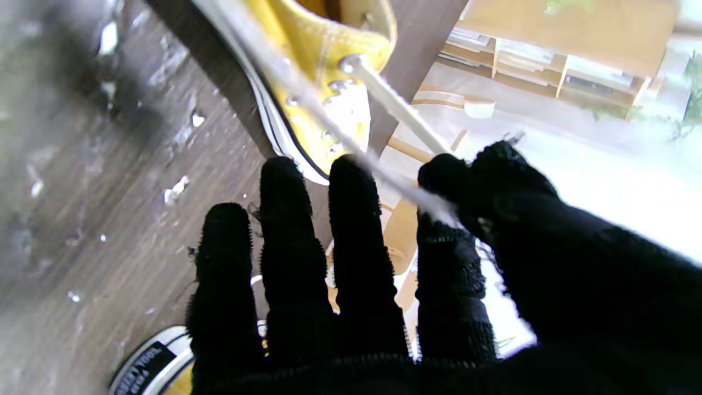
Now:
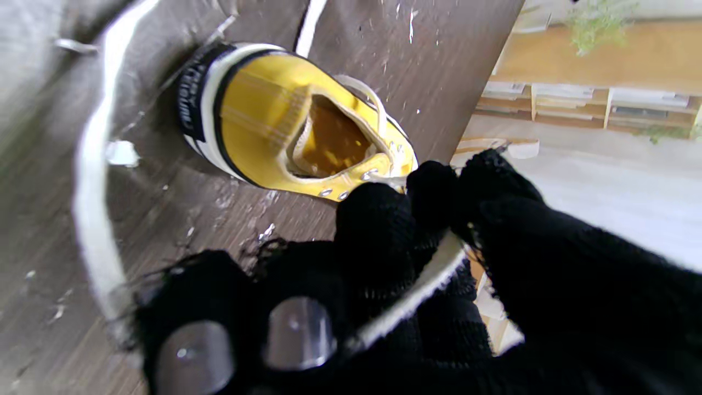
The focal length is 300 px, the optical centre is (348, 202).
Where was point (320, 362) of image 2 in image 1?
out of view
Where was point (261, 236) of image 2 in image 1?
[168, 192]
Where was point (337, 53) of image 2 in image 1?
out of view
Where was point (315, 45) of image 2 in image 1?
out of view
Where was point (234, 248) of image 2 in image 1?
[123, 211]
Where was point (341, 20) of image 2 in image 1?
out of view
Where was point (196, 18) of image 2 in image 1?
out of view
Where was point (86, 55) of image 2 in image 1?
out of view
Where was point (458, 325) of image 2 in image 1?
on the gripper
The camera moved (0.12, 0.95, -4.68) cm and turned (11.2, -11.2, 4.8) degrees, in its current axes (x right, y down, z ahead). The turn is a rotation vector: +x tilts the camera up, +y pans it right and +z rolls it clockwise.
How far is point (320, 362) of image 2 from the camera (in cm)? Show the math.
Match in image 1: out of view, so can't triangulate
Depth ≈ 5.7 cm
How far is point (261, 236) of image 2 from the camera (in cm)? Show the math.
Match in image 1: (168, 192)
Lens distortion: small
With the camera's turn undone = (168, 192) rotated by (-11.2, 11.2, -4.8) degrees = (240, 261)
Parallax in y = 261 - 236 = 25 px
Pixels from centre = 261 - 202 = 59 px
Depth = (focal length · move down - pixels from centre · move ahead) / parallax = (300 · 0.95 - 59 · (-4.68)) / 25 = (285 - (-276.12)) / 25 = 561.12 / 25 = 22.4 cm
